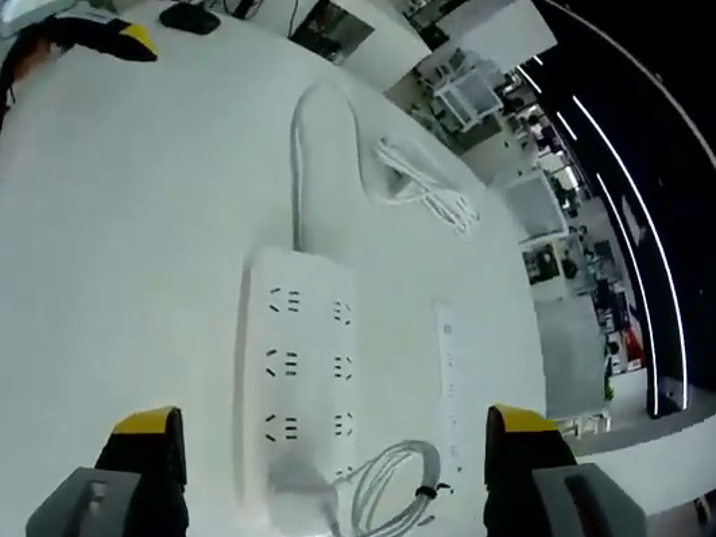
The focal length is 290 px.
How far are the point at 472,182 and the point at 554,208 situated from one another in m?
1.145

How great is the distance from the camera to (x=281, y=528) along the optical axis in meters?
0.128

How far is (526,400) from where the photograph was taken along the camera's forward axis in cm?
53.8

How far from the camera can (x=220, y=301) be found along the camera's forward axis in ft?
0.620

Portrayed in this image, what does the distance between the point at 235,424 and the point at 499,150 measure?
294.4cm

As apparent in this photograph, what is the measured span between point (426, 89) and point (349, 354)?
154.29 inches

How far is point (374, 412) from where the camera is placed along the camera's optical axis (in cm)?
24.3

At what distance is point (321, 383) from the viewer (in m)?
0.187

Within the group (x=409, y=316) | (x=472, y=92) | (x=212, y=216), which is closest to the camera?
(x=212, y=216)

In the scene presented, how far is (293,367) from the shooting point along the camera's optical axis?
179 mm

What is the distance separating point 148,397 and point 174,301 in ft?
0.228

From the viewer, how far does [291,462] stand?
0.151m

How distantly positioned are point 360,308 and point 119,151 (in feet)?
0.894

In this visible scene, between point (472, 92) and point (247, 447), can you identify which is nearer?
point (247, 447)

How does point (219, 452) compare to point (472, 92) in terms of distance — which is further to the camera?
point (472, 92)

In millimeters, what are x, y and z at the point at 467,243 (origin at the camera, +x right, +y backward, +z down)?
(211, -523, -50)

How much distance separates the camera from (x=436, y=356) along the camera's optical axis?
0.335 meters

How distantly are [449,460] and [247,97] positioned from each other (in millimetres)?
510

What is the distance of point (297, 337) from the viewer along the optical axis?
0.189 m

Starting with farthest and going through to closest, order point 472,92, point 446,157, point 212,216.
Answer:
point 472,92 → point 446,157 → point 212,216

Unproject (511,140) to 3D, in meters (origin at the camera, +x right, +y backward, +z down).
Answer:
(1.566, -2.387, -1.305)

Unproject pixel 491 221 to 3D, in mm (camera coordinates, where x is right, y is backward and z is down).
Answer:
(361, -707, -130)

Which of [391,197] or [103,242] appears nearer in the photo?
[103,242]
